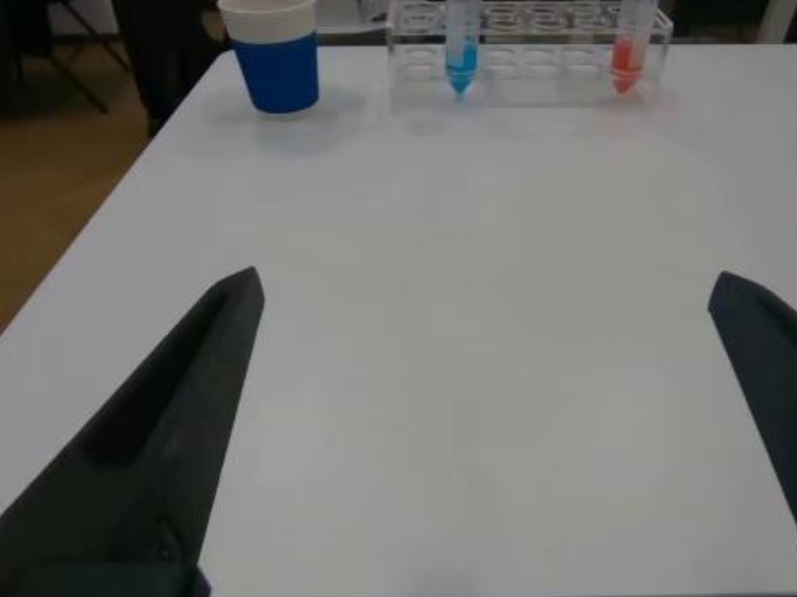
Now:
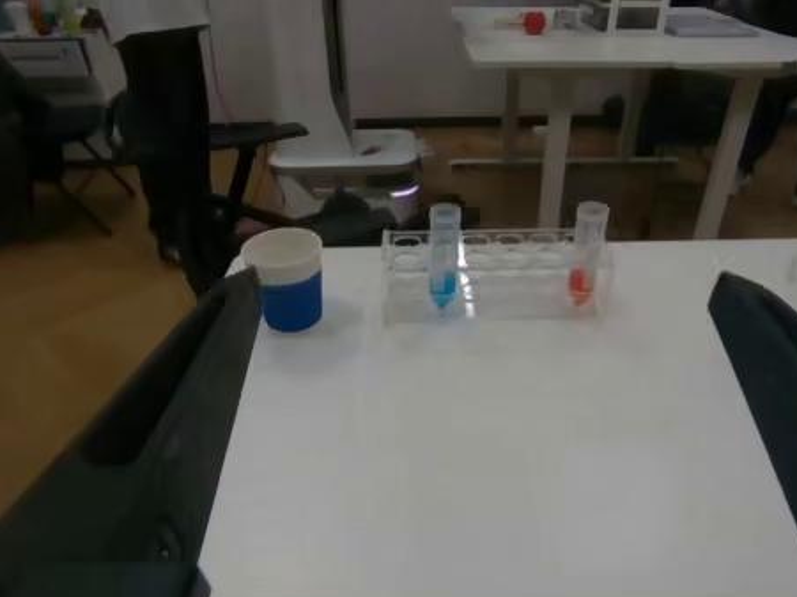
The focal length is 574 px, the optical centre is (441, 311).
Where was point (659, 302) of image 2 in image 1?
[717, 94]
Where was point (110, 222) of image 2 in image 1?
[106, 99]
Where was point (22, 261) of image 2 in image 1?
[15, 136]
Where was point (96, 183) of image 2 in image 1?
[88, 54]
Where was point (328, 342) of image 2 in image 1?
[325, 126]
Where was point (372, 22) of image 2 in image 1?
out of view
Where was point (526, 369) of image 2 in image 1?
[560, 152]
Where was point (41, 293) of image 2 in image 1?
[37, 167]
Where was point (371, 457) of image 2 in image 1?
[373, 229]
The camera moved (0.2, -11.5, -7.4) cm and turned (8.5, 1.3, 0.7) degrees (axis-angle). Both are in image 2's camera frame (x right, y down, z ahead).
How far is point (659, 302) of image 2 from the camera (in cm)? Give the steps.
Match in image 1: (717, 94)
Lens distortion: small
With the camera's turn undone = (717, 94) rotated by (-8.5, -1.3, -0.7) degrees = (688, 185)
Parallax in y = 185 − 302 = -117 px
Pixels from centre = 185 − 311 = -126 px
Depth = (focal length × move down − pixels from centre × move ahead) / parallax = (574 × (-11.5) − (-126) × (-7.4)) / (-117) = (-6601 − 932.4) / (-117) = -7533.4 / (-117) = 64.4 cm
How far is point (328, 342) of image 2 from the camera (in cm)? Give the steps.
Match in image 1: (325, 126)
Lens distortion: small
With the camera's turn undone = (325, 126) rotated by (-8.5, -1.3, -0.7) degrees = (314, 217)
Parallax in y = 217 − 342 = -125 px
Pixels from centre = 217 − 311 = -94 px
Depth = (focal length × move down − pixels from centre × move ahead) / parallax = (574 × (-11.5) − (-94) × (-7.4)) / (-125) = (-6601 − 695.6) / (-125) = -7296.6 / (-125) = 58.4 cm
